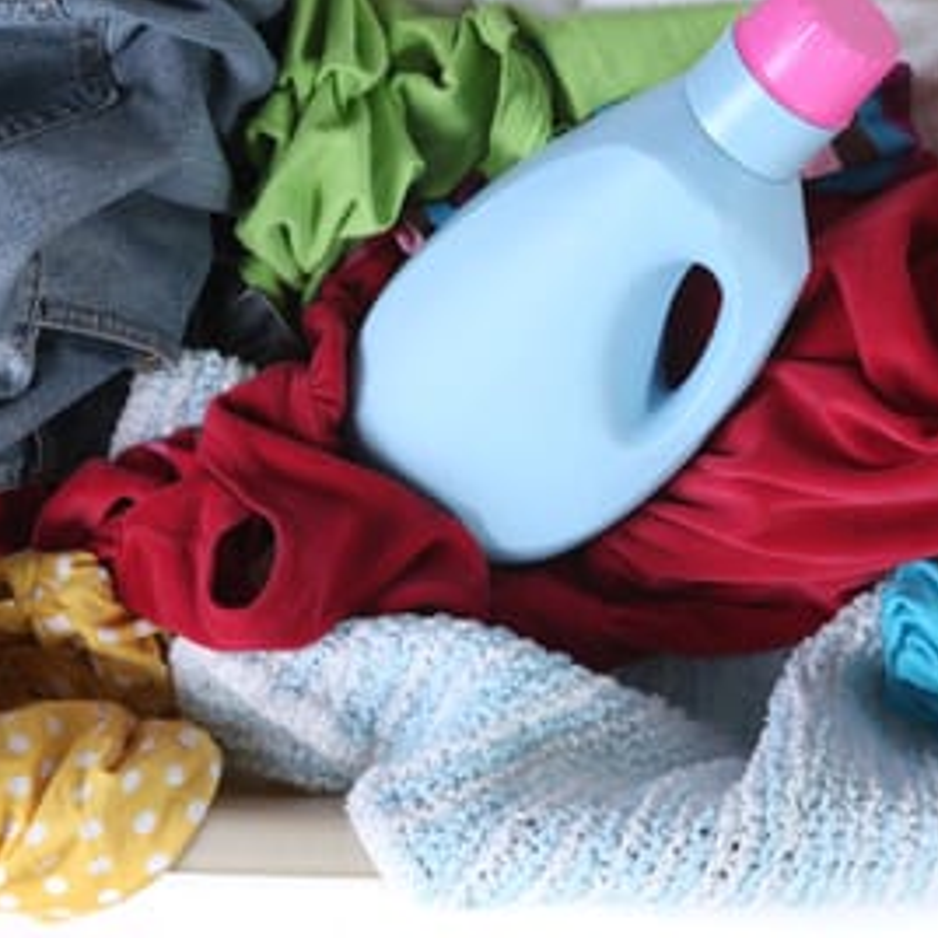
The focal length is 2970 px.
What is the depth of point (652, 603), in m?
1.16
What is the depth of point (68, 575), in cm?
111.2
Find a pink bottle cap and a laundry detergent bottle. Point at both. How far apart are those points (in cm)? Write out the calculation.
Pink bottle cap: pixel (817, 43), depth ≈ 100.2 cm
Laundry detergent bottle: pixel (607, 274), depth ≈ 105.8 cm
Offset across the image ≈ 10.4 cm
Depth offset = 105.8 - 100.2 = 5.6 cm
Straight-line distance = √(offset across the image² + depth offset²) = √(10.4² + 5.6²) = 11.8 cm
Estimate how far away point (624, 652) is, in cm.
117.1
